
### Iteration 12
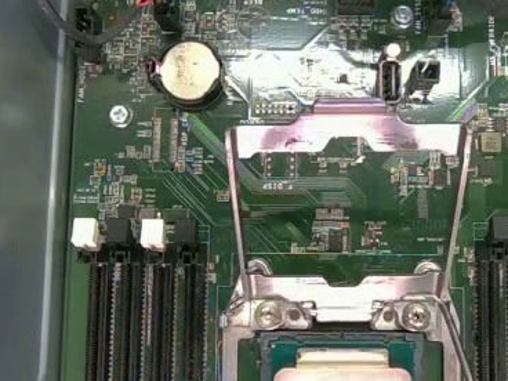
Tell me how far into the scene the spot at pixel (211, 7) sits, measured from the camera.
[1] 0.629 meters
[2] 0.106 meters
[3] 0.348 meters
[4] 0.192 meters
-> [4]

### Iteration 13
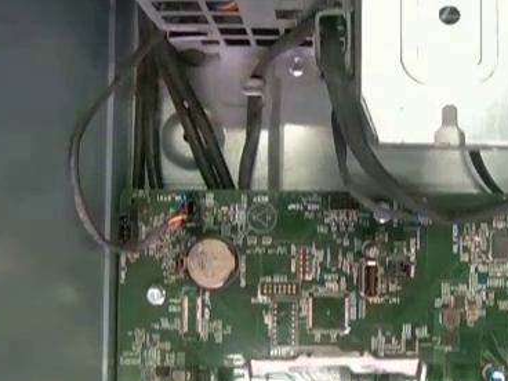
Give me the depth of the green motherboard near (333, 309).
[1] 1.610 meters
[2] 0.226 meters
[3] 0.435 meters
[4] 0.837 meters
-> [2]
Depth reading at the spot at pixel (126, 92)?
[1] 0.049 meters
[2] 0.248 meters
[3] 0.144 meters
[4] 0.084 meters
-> [2]

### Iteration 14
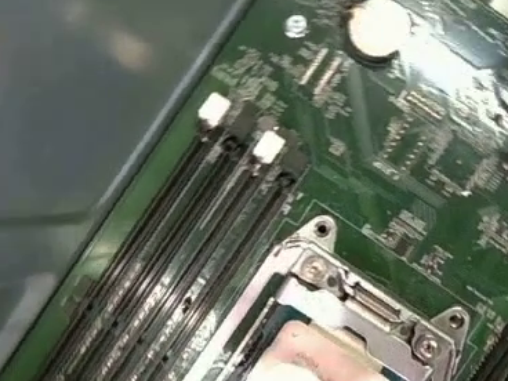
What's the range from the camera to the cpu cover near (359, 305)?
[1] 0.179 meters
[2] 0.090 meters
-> [1]
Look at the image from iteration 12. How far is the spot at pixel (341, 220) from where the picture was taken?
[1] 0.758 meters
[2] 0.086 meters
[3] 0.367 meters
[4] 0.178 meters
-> [4]
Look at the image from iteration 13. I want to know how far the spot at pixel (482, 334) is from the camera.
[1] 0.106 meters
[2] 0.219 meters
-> [2]
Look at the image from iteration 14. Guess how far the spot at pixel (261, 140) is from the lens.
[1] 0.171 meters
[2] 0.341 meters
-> [1]
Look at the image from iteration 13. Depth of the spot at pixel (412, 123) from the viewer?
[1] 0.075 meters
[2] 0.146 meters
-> [2]
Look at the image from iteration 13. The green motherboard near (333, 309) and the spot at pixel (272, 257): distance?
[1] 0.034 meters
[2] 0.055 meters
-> [1]
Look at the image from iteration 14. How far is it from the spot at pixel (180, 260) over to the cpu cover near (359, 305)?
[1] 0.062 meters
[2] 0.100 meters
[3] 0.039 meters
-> [1]
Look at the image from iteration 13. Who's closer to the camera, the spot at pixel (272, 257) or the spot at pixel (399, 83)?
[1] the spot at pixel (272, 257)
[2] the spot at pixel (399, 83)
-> [2]
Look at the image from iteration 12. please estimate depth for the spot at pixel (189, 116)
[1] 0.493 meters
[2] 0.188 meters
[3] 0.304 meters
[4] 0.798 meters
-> [2]
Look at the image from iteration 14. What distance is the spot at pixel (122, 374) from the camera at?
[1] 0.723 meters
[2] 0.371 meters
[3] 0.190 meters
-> [3]
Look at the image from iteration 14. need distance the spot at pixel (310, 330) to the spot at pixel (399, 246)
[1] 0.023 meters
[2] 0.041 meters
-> [2]
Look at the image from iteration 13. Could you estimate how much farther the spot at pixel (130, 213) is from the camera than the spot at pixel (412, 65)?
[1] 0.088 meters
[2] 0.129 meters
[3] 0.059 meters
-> [1]
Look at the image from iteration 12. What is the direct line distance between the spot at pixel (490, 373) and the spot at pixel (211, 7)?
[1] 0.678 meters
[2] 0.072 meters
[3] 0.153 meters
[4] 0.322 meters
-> [3]
